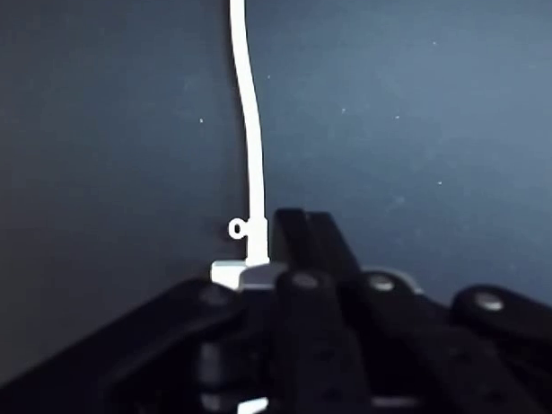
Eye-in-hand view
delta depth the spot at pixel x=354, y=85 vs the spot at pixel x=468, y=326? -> about 34.0 cm
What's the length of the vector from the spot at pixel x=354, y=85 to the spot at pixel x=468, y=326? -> about 35.7 cm
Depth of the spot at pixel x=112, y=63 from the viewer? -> about 45.2 cm
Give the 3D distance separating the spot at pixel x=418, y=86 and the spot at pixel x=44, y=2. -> about 26.9 cm
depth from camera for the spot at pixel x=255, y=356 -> about 12.5 cm
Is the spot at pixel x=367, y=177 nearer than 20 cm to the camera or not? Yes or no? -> no
